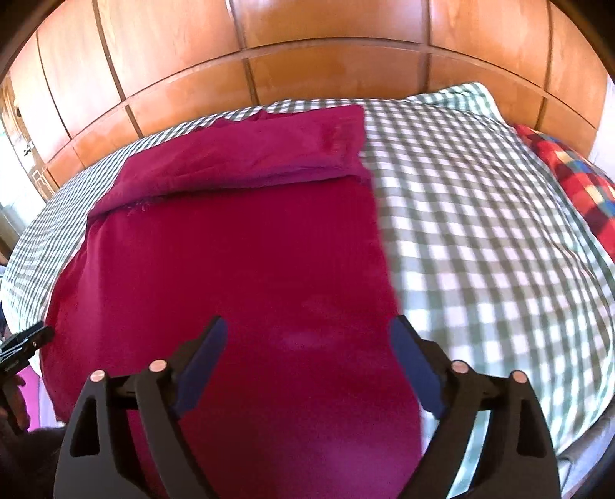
Camera distance of the spot at pixel (193, 191), in m?
=> About 0.233 m
distance camera the spot at pixel (257, 255)
(Unit: m)
=> About 0.176 m
How far away does the spot at pixel (263, 386) sit from the point where this was shot, in m?
=> About 0.121 m
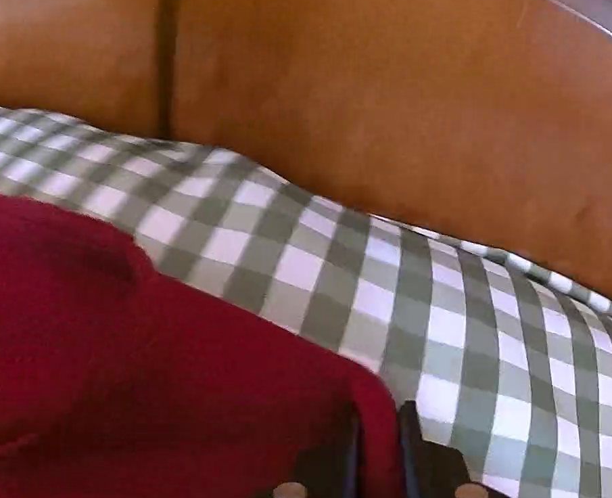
Camera distance of the spot at pixel (502, 119), in m?
=> About 0.183 m
distance camera the spot at pixel (412, 47)
(Unit: m)
=> About 0.177 m
How far away does the spot at pixel (108, 358) sit from the point where this was shot, in m?
=> About 0.115 m
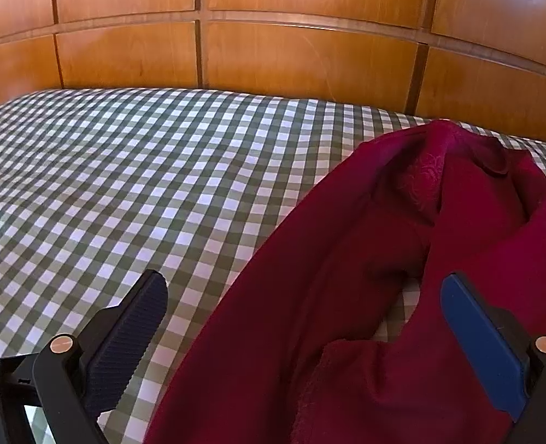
Camera distance of the spot at pixel (282, 323), in m?
=> About 0.213 m
distance camera the spot at pixel (305, 95)
(Unit: m)
=> About 0.597 m
How far away does the spot at pixel (520, 42) sit from the point where this was shot, in m?
=> About 0.418 m
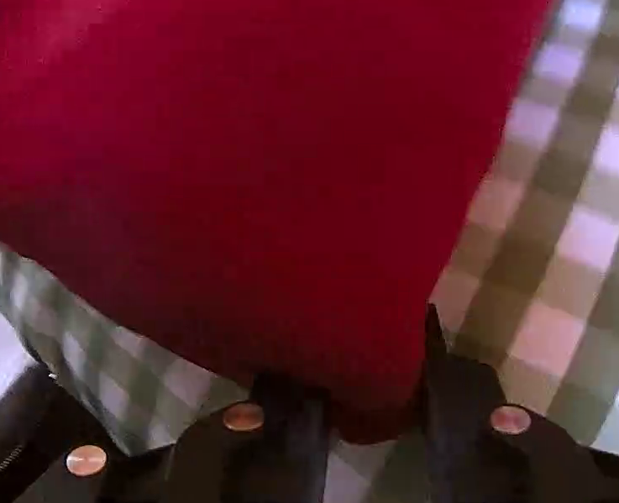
Camera distance of the spot at pixel (401, 463), in m?
=> About 0.110 m
distance camera the spot at pixel (500, 170)
(Unit: m)
=> About 0.134 m
How far away does the spot at pixel (34, 328) sit from the point where this was shot, in m?
=> About 0.181 m
